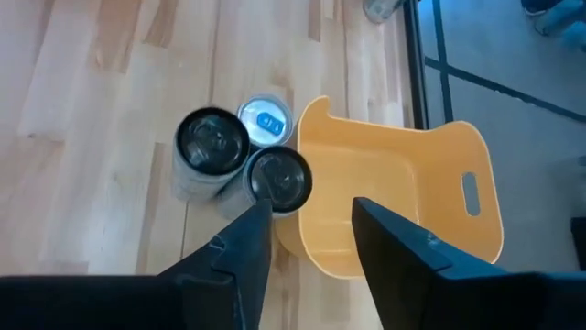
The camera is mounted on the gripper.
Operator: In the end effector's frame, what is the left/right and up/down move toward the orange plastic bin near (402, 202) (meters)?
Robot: Right by 0.159 meters; down by 0.159 meters.
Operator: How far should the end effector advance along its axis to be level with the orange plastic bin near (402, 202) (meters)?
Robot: About 0.310 meters.
